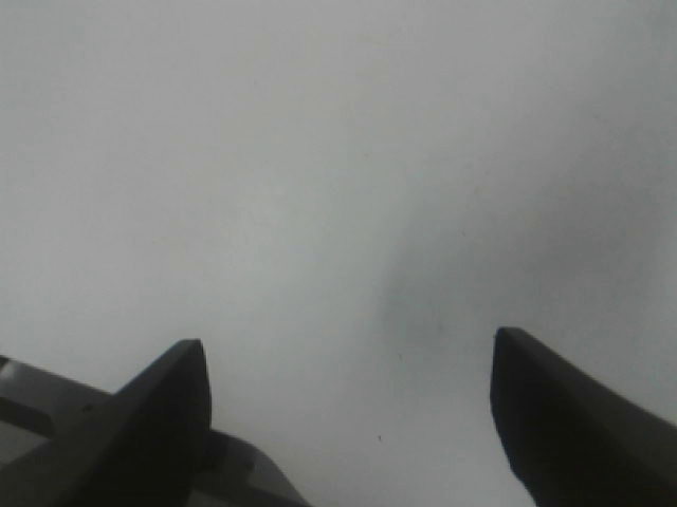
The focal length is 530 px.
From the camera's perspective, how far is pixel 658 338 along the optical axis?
259mm

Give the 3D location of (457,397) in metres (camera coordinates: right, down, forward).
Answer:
(0.059, 0.082, 0.265)

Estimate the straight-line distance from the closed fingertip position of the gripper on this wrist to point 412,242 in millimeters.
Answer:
157

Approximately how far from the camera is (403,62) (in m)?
0.276

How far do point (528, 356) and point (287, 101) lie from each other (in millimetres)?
205

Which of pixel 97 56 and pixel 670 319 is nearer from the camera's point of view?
pixel 670 319

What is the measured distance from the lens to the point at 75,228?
0.287 metres

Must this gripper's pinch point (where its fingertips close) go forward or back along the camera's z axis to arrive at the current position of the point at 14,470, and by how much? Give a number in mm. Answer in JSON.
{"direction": "back", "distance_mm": 59}

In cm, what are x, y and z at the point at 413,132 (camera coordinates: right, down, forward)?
(3.9, -5.3, 27.3)

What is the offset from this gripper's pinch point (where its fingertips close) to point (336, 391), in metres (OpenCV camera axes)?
(-0.001, 0.049, 0.150)

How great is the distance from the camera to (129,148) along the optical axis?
286mm

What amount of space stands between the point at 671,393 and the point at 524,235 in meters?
0.102

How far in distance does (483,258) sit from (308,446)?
0.131 metres

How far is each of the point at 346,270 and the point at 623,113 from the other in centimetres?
15.9

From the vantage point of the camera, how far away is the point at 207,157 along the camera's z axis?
0.924 feet

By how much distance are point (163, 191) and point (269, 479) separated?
15.9 cm

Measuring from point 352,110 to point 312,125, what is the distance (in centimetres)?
2.2

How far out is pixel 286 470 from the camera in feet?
0.890

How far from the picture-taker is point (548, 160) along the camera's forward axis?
26.7cm

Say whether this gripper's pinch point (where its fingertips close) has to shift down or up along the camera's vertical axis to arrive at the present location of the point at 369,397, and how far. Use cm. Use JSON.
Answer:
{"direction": "down", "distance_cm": 5.2}

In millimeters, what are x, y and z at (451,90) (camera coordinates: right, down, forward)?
(58, -74, 273)

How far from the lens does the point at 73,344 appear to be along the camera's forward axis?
284 mm

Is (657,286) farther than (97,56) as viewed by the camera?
No

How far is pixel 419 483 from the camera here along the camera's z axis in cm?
26.5
